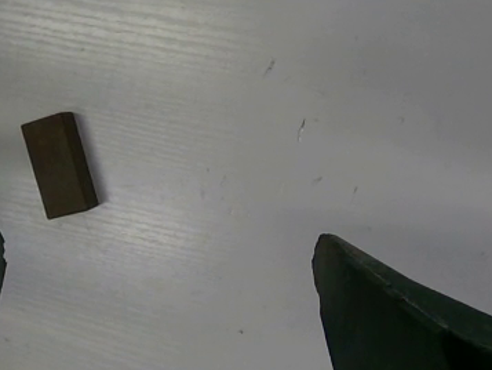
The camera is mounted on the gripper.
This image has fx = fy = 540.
If I flick the dark block @ (53, 141) sideways toward whichever left-or-right border of the image is farthest, does it go left or right? -> Right
Would the dark block @ (53, 141) mostly fit inside a crop of the image's left half? -> Yes
